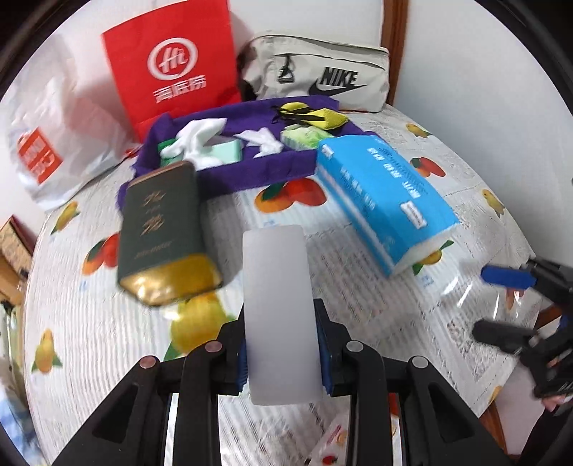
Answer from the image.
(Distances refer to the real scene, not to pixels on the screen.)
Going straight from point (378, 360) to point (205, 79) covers 45.5 centimeters.
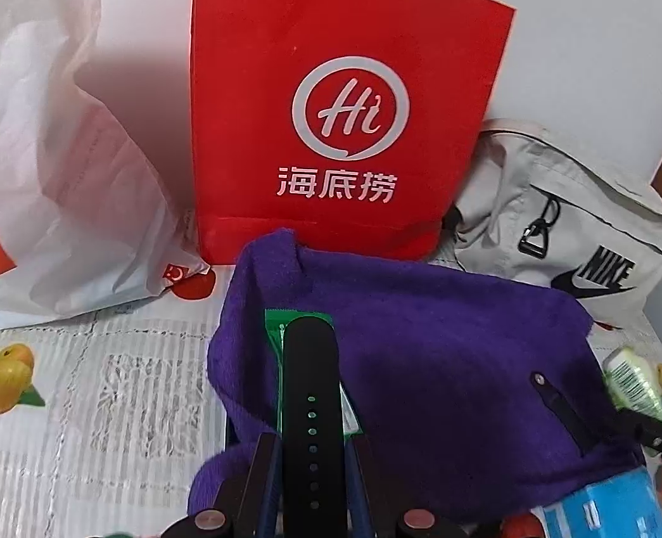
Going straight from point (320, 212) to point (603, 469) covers 32.2 centimeters.
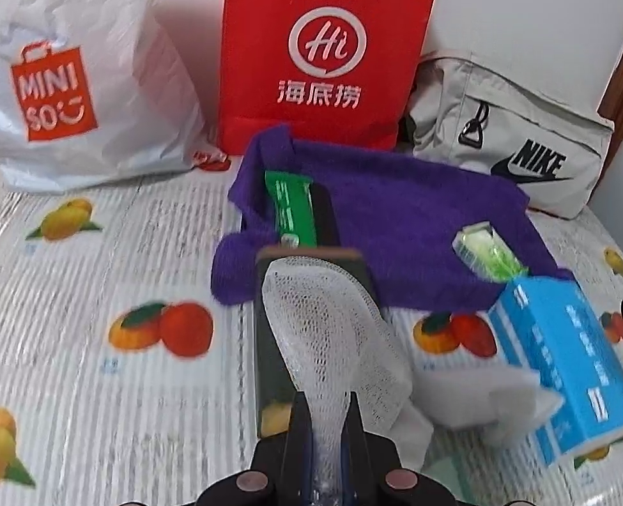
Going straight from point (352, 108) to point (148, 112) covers 23.4 centimeters.
